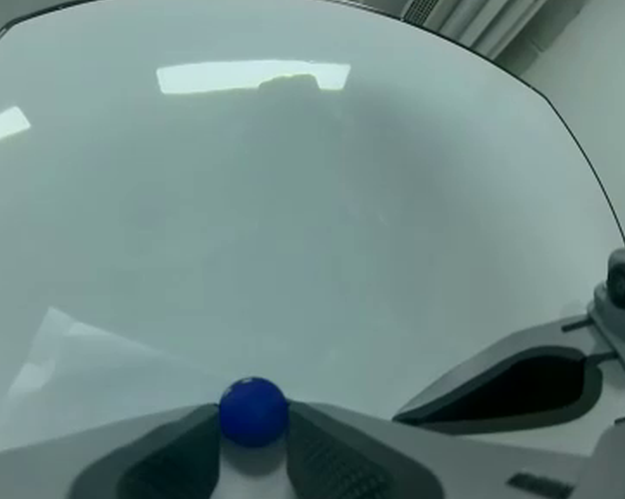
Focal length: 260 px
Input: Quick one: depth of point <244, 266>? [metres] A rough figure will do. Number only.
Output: 0.12
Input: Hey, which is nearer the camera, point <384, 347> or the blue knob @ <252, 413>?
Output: blue knob @ <252, 413>
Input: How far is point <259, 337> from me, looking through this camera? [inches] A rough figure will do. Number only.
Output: 4
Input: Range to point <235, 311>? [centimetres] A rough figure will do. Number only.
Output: 11
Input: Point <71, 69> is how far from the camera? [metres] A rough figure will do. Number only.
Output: 0.14
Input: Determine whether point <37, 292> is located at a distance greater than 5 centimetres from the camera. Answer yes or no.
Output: Yes.
